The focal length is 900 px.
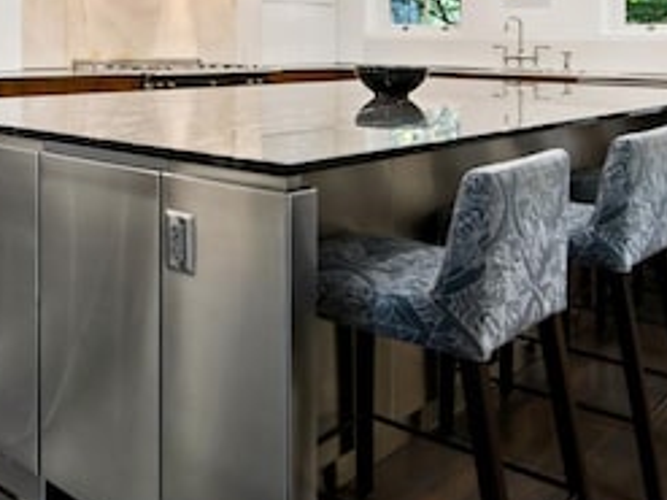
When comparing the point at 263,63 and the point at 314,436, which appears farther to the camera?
the point at 263,63

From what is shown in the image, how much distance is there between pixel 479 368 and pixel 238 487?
0.47 metres

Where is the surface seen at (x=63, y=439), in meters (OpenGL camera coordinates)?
(-0.60, -0.42, -2.00)

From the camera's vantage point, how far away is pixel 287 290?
1.57 metres

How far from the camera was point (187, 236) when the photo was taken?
1.68 meters

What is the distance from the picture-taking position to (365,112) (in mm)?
2561

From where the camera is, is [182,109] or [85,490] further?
[182,109]

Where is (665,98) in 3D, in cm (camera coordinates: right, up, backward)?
(115, 56, -349)

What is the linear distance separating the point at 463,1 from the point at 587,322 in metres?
4.04

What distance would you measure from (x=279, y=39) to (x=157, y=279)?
5933 millimetres

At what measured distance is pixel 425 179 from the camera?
2.62 meters

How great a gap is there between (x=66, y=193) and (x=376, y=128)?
2.45 feet

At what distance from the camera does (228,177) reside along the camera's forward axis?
1630 millimetres

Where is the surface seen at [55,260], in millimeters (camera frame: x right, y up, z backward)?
(-617, -29, -1953)

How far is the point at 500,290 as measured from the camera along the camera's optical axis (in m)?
1.69

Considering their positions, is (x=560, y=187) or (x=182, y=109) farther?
(x=182, y=109)

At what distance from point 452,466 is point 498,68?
16.7 ft

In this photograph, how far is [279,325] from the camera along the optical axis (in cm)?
157

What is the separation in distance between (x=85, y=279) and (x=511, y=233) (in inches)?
33.8

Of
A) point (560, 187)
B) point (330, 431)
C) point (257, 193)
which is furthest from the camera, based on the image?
point (330, 431)

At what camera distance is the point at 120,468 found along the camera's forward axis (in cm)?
189

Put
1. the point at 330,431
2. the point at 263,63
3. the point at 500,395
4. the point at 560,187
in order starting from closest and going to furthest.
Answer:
the point at 560,187
the point at 330,431
the point at 500,395
the point at 263,63

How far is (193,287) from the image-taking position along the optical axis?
1.70 meters
